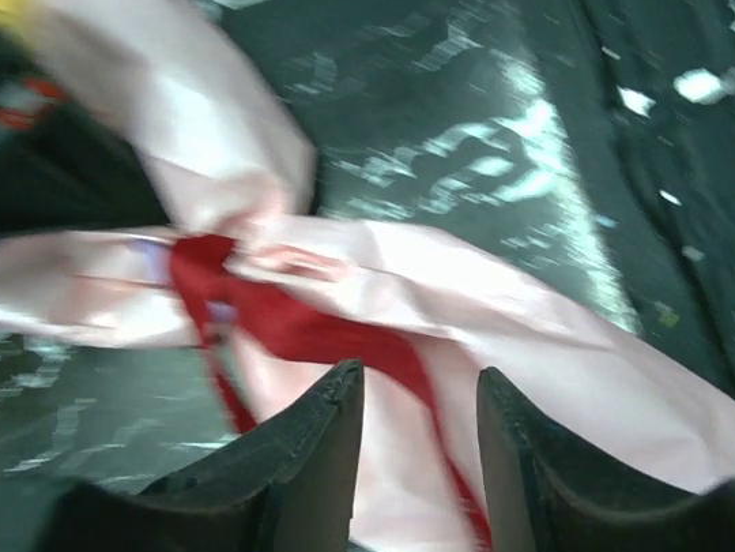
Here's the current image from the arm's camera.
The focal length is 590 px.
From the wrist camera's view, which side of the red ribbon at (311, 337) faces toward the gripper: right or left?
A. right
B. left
A
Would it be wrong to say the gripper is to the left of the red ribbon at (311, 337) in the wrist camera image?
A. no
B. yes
B
